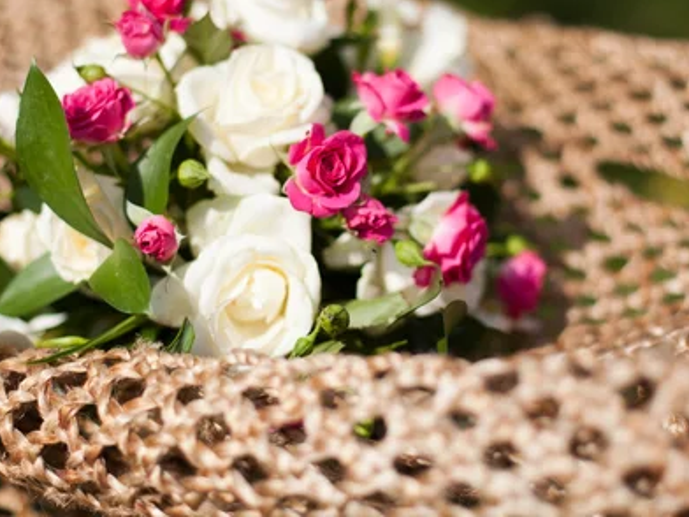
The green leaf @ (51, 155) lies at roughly 0.513 m from the camera.
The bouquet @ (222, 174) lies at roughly 0.536 m from the camera.
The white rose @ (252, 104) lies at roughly 0.531 m from the camera.
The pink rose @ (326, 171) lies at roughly 0.509 m from the camera.
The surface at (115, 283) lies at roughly 0.511 m from the camera.
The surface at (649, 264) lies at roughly 0.656 m from the camera.
